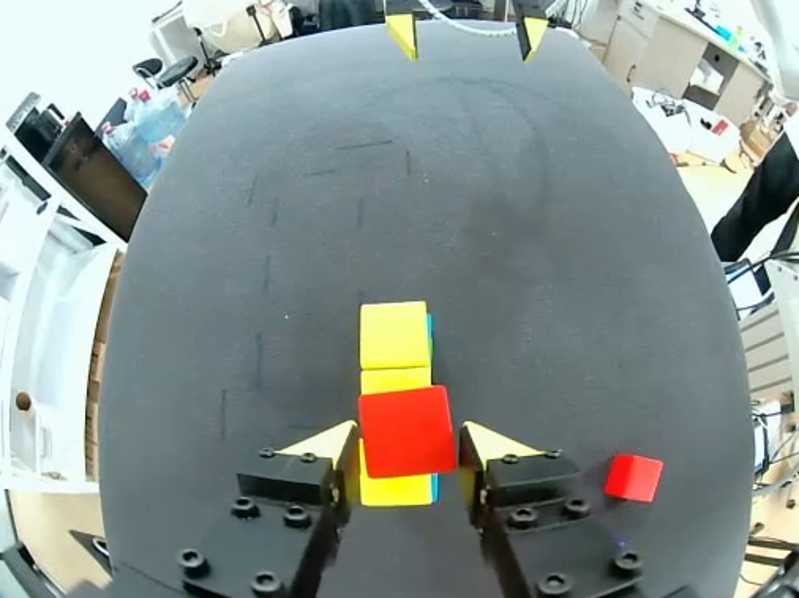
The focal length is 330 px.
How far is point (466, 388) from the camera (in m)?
0.224
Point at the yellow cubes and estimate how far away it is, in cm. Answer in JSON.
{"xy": [393, 335], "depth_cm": 14.8}
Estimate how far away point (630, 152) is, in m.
0.303
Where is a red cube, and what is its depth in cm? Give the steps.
Pixel: (408, 429)
Endpoints: (362, 439), (452, 427)
Size in pixels = sqrt((452 - 362)^2 + (439 - 427)^2) = 91 px
Real size ≈ 3.0 cm
Distance = focal length * real size / size in pixels = 330 * 3.0 / 91 = 10.9 cm
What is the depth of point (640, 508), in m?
0.175
